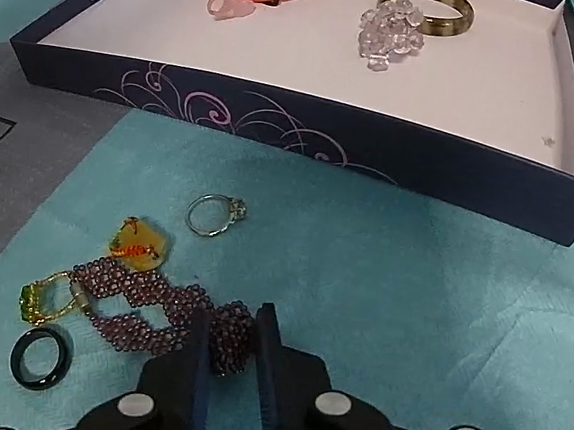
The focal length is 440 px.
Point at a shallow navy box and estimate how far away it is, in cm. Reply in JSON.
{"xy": [371, 141], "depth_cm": 14.6}
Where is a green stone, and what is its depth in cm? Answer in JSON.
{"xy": [36, 300], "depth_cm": 14.5}
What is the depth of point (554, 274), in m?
0.12
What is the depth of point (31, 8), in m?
0.34
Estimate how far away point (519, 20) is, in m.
0.22
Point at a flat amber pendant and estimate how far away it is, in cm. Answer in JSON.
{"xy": [139, 246], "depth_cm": 14.7}
